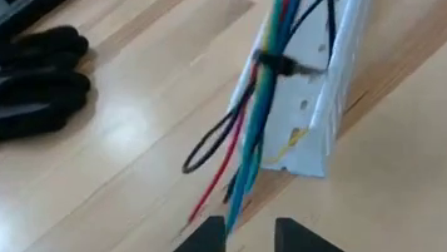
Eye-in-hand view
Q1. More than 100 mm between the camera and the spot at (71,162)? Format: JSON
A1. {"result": true}

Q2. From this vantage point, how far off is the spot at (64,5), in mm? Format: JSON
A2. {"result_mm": 440}

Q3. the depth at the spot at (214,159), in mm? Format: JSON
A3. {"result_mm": 267}

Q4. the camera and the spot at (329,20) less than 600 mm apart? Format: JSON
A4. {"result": true}

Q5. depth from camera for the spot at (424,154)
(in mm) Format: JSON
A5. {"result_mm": 226}

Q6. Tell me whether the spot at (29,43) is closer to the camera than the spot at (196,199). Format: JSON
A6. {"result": false}

